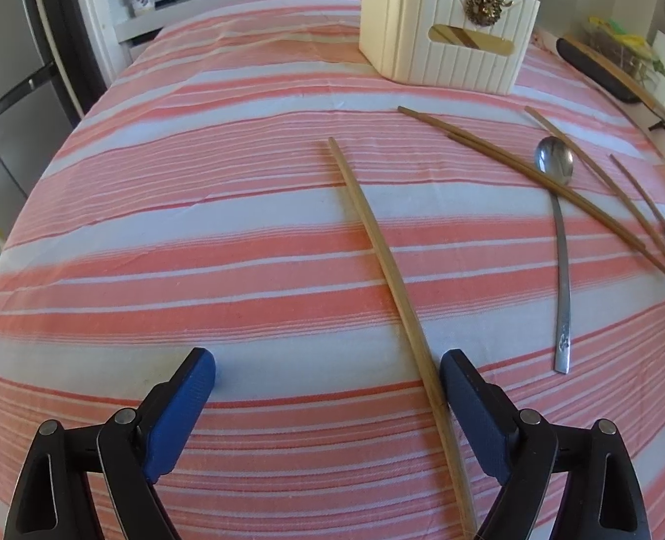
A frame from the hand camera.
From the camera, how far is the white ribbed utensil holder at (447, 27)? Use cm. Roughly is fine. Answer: It's roughly 19 centimeters from the lens.
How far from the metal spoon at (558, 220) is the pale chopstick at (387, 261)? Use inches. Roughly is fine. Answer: Close to 5 inches.
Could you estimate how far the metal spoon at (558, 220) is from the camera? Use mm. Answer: The metal spoon at (558, 220) sits about 158 millimeters away.
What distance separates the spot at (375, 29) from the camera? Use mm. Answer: Maybe 228 millimeters.
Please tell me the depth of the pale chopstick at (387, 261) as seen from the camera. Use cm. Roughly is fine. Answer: Approximately 14 centimeters.
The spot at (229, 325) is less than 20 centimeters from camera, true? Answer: Yes
